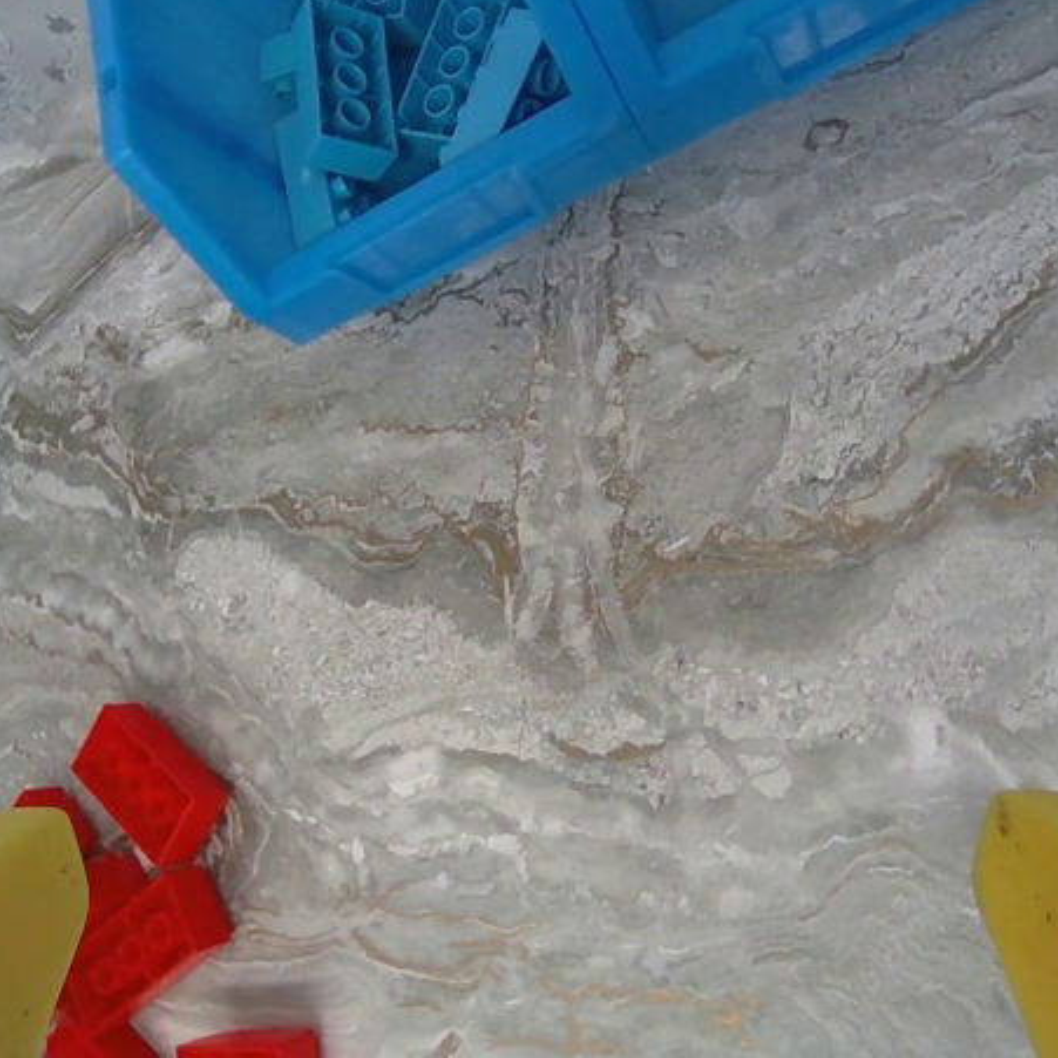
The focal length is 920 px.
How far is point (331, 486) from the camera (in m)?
0.368
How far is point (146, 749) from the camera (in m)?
0.355
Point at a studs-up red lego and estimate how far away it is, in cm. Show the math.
Position in the image: (132, 763)
Edges: (113, 817), (186, 747)
Size in the image = sqrt((186 - 113)^2 + (817 - 747)^2) = 101 px
Actual size: about 3.9 cm
Depth = focal length * actual size / size in the image = 920 * 3.9 / 101 = 35.5 cm
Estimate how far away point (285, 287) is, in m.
0.325
